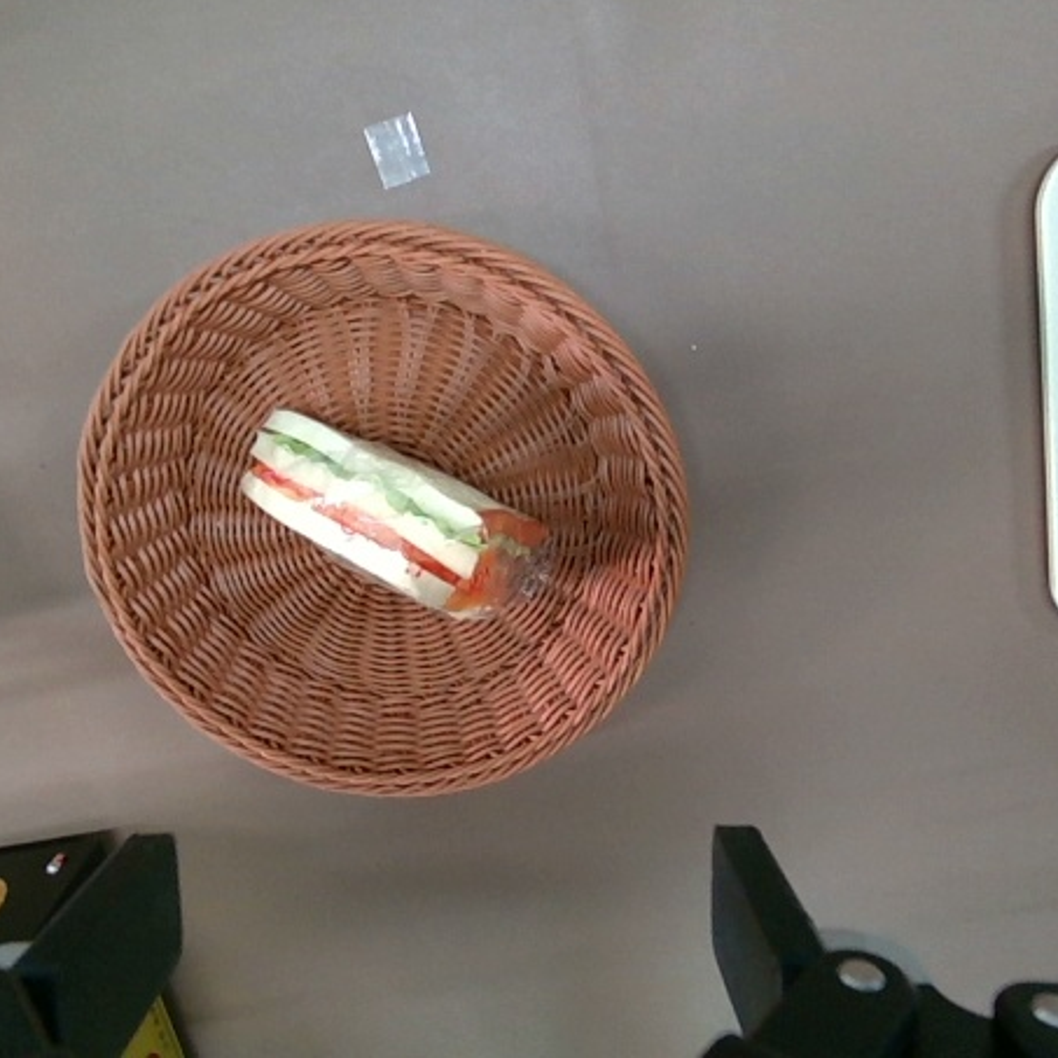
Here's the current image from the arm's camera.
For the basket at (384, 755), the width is 12 inches.
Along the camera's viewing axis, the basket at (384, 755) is 19 inches out.
